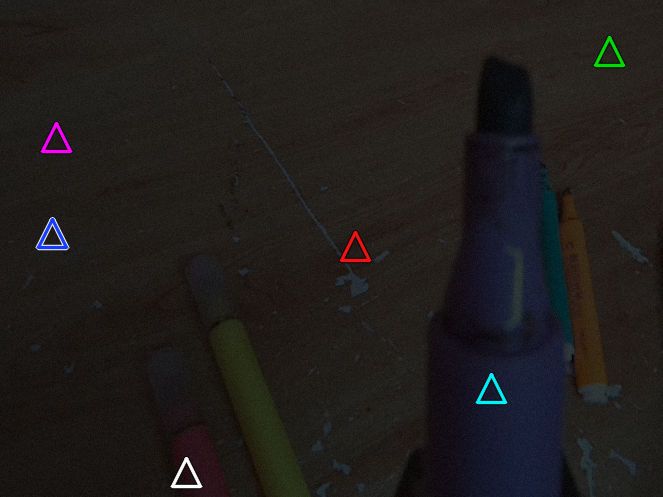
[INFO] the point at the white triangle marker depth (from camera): 26.0 cm
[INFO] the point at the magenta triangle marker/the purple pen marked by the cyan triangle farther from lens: The point at the magenta triangle marker
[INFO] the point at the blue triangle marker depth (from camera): 31.8 cm
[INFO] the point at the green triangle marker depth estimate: 40.3 cm
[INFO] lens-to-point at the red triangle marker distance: 31.8 cm
